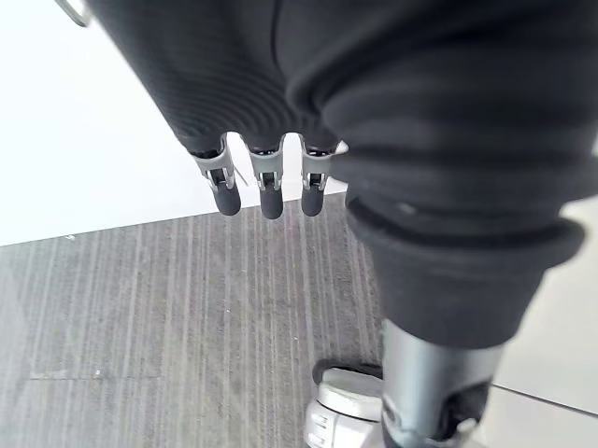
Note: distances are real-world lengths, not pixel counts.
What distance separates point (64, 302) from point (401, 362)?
102.1 centimetres

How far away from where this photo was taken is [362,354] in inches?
23.85

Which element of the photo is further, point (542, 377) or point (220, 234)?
point (220, 234)

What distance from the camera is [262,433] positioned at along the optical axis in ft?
1.971

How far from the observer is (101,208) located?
74.8cm

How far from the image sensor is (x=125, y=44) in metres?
0.065

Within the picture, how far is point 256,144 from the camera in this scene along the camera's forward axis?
111mm

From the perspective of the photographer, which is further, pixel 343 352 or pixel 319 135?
pixel 343 352

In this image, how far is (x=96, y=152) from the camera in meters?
0.522

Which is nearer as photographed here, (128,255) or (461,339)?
(461,339)

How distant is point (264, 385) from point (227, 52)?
0.684 metres

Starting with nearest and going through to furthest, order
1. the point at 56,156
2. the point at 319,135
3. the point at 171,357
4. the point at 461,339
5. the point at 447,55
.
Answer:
the point at 447,55 < the point at 461,339 < the point at 319,135 < the point at 56,156 < the point at 171,357

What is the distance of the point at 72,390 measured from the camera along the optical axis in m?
0.710

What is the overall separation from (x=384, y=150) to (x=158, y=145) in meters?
0.551

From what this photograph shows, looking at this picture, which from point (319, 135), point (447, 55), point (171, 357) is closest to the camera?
point (447, 55)

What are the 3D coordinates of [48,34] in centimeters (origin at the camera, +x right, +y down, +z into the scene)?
(-28.9, -22.1, 30.6)

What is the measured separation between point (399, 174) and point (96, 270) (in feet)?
3.197

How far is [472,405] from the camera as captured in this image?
0.265ft

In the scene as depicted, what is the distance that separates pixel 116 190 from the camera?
0.666m

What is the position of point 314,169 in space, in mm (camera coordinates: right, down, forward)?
(3, -34, 151)

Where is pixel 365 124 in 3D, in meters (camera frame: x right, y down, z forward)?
(0.013, -0.024, 0.062)

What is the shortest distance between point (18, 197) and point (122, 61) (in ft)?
1.862

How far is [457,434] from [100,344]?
2.957 feet
